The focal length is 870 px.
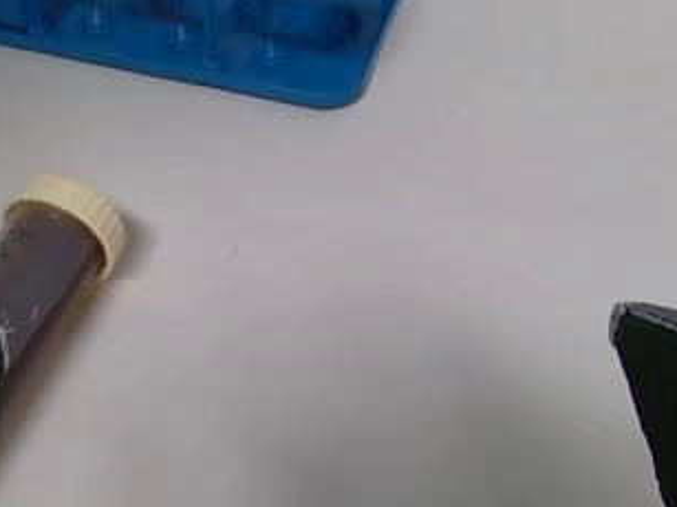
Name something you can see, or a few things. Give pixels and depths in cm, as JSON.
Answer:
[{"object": "brown tube", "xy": [20, 274], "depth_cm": 21.8}]

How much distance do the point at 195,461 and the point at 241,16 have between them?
0.179m

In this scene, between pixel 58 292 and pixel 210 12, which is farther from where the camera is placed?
pixel 210 12

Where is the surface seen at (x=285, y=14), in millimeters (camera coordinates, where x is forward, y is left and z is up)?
(326, 21, 88)

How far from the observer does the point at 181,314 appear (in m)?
0.236

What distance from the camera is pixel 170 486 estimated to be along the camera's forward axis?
0.650 ft

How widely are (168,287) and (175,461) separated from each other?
5.7cm

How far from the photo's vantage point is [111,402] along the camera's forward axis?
0.214 m

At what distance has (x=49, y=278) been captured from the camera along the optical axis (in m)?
0.221

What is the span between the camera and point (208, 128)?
0.970 ft

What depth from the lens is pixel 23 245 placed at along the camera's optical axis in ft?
0.734

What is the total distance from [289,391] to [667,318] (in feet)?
0.444

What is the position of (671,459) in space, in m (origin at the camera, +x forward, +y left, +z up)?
(0.093, -0.034, -0.021)

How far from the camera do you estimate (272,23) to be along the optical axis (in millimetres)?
322

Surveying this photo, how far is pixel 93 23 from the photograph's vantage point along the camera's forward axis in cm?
31.5

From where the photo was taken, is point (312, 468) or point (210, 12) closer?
point (312, 468)

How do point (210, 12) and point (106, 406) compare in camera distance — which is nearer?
point (106, 406)

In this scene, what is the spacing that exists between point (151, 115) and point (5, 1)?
72 millimetres
